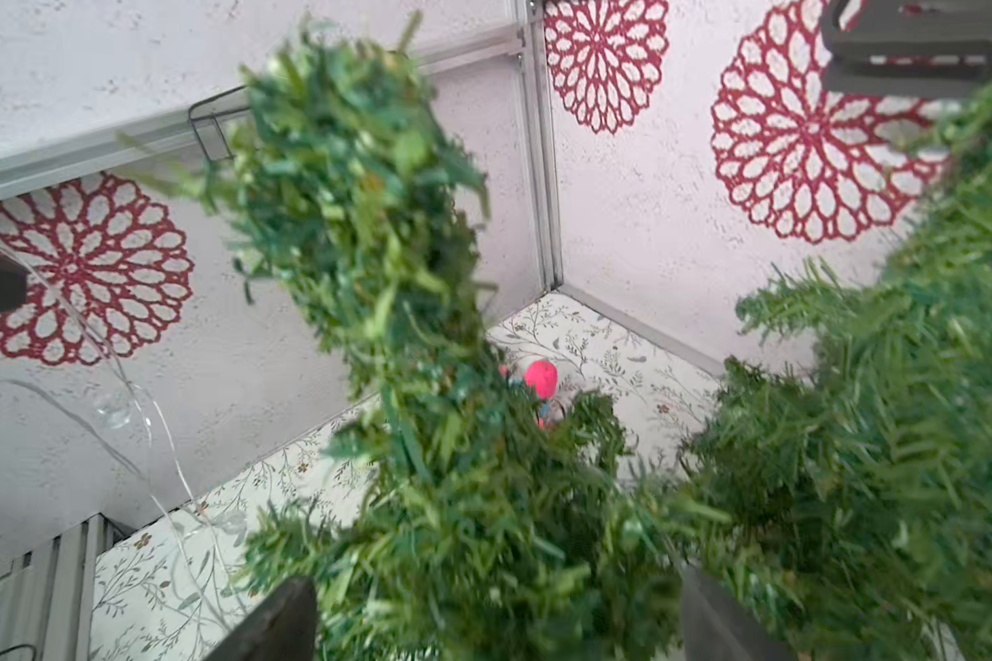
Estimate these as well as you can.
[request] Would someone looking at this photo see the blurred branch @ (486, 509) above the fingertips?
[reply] Yes.
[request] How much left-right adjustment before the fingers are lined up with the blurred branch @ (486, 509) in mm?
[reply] 4 millimeters left.
